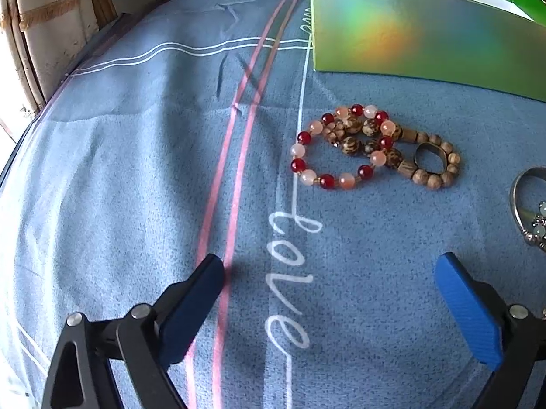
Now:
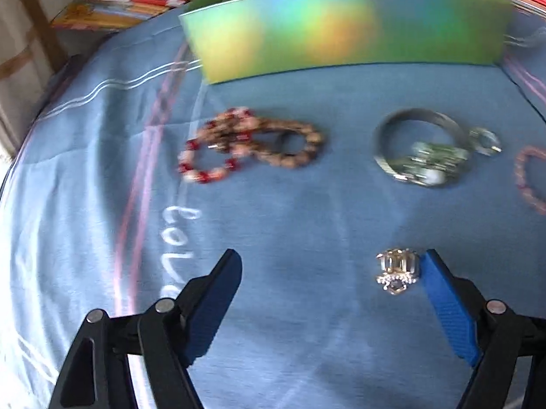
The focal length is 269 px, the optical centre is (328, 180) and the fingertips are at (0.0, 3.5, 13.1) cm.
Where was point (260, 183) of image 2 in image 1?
[400, 201]
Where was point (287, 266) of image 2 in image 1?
[432, 302]
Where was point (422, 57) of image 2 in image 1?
[524, 92]
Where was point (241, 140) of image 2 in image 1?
[379, 145]
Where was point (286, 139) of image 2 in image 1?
[421, 155]
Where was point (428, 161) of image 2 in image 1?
out of view
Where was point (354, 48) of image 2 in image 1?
[472, 68]
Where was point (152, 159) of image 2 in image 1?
[244, 145]
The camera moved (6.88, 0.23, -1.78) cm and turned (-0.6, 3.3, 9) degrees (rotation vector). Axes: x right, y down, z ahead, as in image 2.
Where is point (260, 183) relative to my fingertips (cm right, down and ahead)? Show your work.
Match in image 1: (400, 201)
Lens distortion: small
Without the rotation = (400, 201) rotated by (0.6, -3.3, -9) degrees = (386, 188)
Shift in x = 386 − 260 = 126 px
Pixels from centre = 386 − 328 = 58 px
Depth = (focal length × move right − pixels from centre × move ahead) / shift = (269 × 6.88 − 58 × (-1.78)) / 126 = (1850.72 − (-103.24)) / 126 = 1953.96 / 126 = 15.5 cm
Right of the camera = (x − centre x) × depth / focal length = (260 − 328) × 15.5 / 269 = -3.9 cm
Down from the camera = (y − centre y) × depth / focal length = (183 − 180) × 15.5 / 269 = 0.2 cm
From the fingertips = (right, down, depth) − fingertips = (-3.9, 0.2, 15.5) − (0.0, 3.5, 13.1) = (-3.9, -3.3, 2.4) cm
Between the fingers? no
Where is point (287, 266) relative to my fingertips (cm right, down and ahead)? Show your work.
Match in image 1: (432, 302)
Lens distortion: too large to triangulate
Depth by eye ≈ 12.7 cm
Right of the camera ≈ -2.0 cm
Down from the camera ≈ 4.2 cm
From the fingertips = (right, down, depth) − fingertips = (-2.0, 4.2, 12.7) − (0.0, 3.5, 13.1) = (-2.0, 0.7, -0.4) cm
Between the fingers? yes
